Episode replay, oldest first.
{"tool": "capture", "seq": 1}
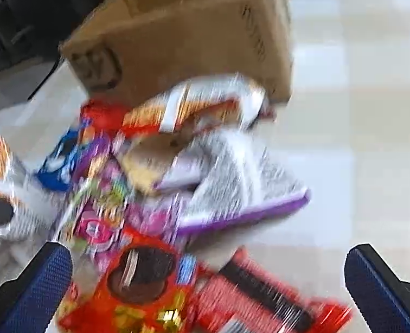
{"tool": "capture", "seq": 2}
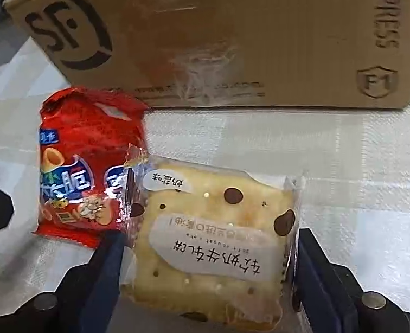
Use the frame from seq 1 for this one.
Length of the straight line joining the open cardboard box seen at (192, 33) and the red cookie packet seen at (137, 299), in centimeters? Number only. 19
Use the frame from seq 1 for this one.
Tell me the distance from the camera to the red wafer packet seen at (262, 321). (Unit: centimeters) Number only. 14
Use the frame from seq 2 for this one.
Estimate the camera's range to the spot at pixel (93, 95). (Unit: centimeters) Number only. 14
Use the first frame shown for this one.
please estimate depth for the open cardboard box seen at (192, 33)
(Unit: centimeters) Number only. 24
